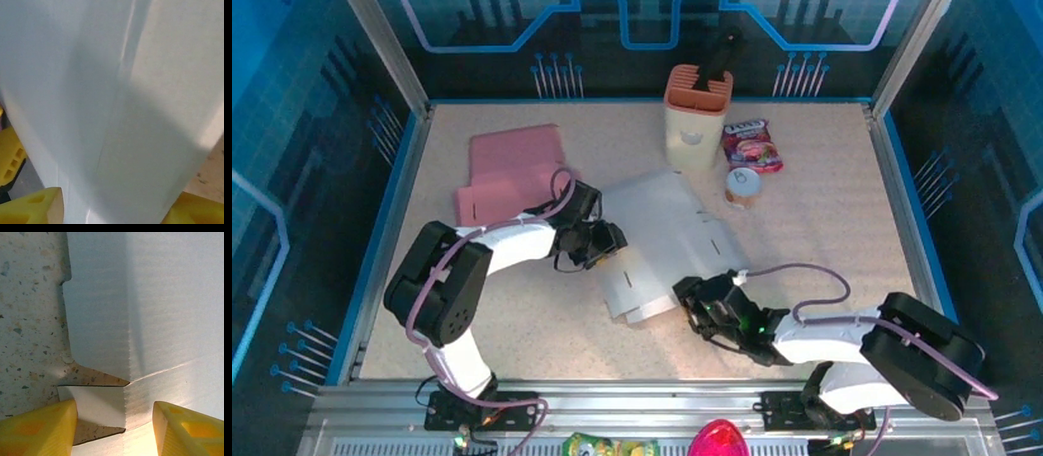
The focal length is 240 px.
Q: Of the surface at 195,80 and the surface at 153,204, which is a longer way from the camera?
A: surface at 153,204
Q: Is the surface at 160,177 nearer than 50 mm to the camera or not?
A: no
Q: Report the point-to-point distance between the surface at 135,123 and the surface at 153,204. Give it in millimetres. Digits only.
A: 31
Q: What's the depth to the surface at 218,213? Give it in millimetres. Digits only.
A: 71
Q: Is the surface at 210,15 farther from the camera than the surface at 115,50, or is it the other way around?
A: surface at 115,50
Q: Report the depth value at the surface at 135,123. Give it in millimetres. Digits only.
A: 73
